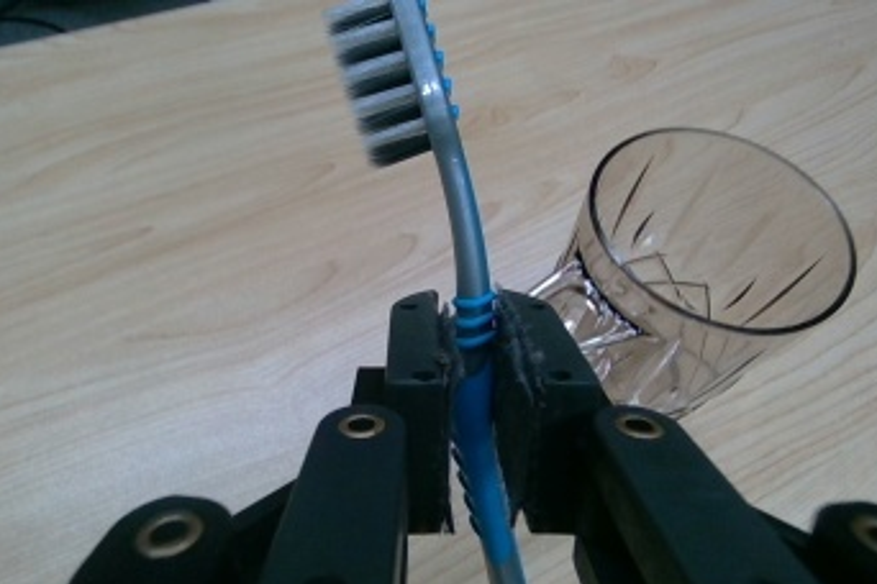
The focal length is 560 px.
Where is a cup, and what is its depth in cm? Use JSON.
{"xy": [706, 267], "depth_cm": 21.6}
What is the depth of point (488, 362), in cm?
9.6
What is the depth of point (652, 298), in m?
0.147
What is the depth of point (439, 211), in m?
0.290
